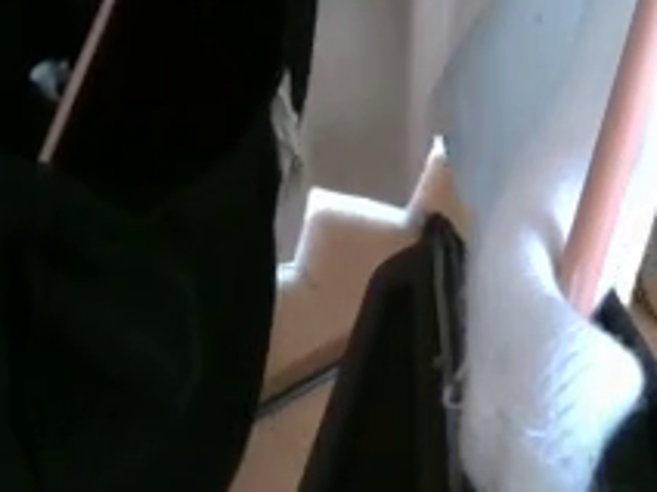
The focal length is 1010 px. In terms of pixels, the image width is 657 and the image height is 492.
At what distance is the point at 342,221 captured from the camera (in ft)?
4.566

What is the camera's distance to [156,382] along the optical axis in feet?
1.282

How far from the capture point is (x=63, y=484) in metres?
0.365

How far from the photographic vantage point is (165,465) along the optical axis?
417 mm

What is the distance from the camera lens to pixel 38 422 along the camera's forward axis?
357mm

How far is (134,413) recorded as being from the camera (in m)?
0.388

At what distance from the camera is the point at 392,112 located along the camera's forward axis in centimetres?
117.5
